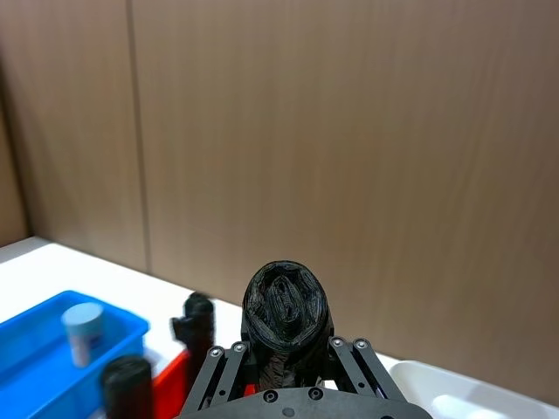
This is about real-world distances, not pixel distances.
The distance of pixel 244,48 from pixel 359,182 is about 258 millimeters.
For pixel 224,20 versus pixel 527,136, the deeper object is pixel 224,20.
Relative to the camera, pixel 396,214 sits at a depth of 484 millimeters.
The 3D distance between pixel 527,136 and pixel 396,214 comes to 177 millimeters.
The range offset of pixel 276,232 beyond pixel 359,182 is 81 millimeters.
